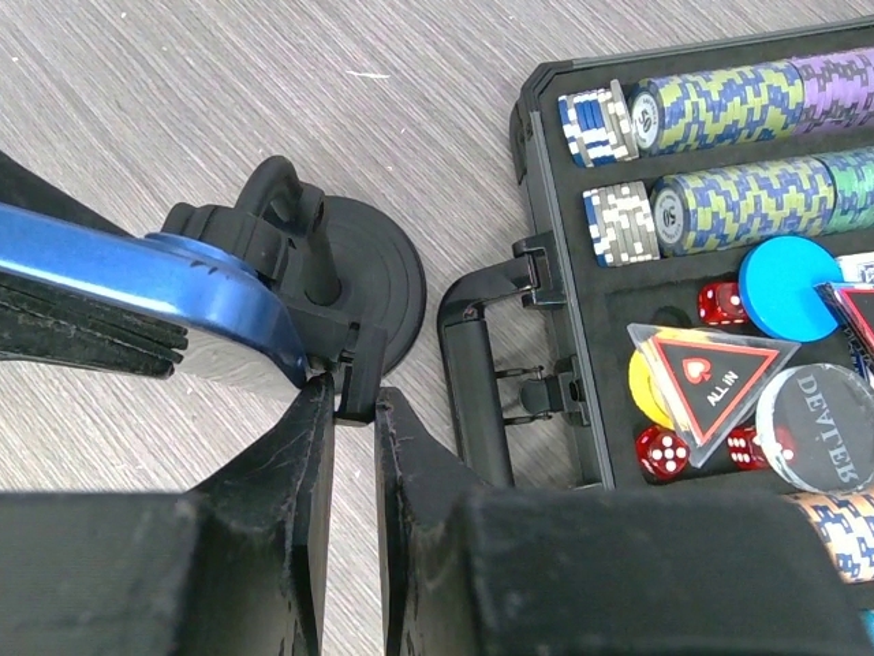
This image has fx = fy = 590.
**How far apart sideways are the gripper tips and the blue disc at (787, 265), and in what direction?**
Just about 0.198 m right.

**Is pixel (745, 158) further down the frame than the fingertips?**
Nope.

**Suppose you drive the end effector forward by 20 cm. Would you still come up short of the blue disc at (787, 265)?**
nope

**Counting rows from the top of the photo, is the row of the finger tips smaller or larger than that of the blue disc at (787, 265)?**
The row number is larger for the finger tips.

